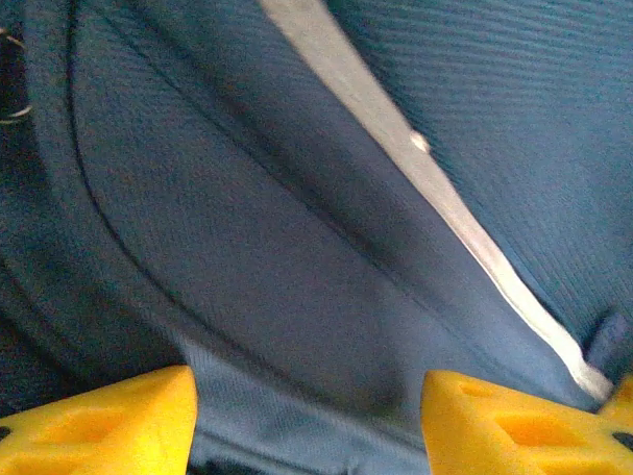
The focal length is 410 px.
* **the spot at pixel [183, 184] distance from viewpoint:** 8.3 cm
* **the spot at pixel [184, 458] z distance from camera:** 8.5 cm
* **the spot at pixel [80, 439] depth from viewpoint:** 7.0 cm
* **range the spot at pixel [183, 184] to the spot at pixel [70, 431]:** 4.9 cm
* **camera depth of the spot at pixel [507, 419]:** 7.2 cm
